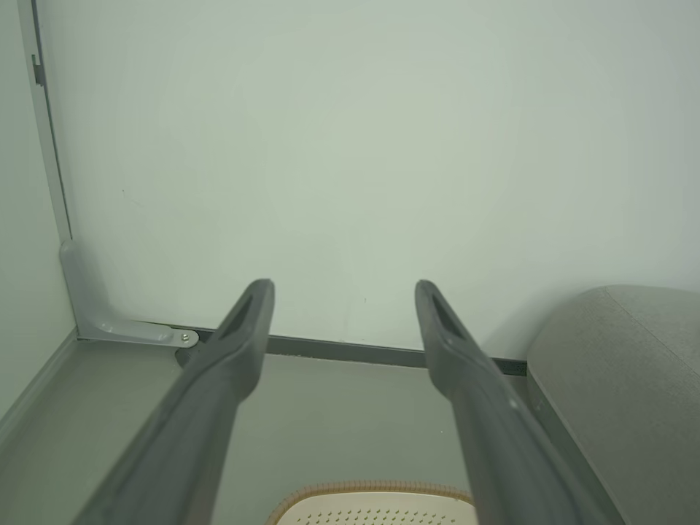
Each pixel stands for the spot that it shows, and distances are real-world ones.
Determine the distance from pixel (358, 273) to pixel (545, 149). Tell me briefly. It comes to 381 millimetres.
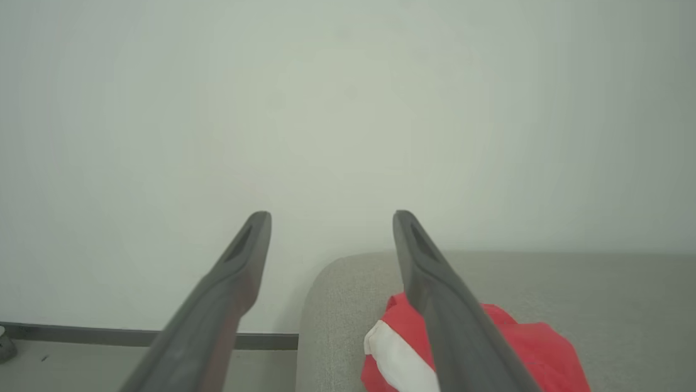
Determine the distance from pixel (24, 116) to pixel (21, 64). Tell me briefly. It comes to 83 millimetres.
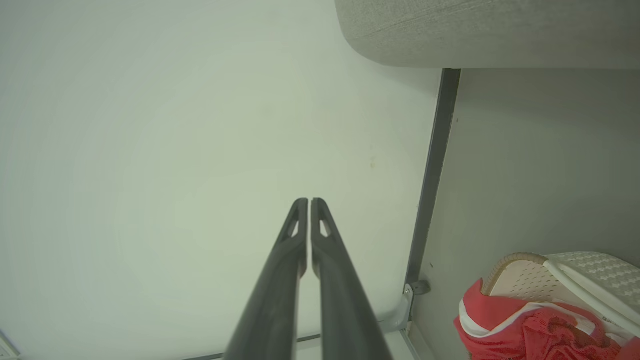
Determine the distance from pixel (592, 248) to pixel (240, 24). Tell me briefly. It comes to 706 millimetres.
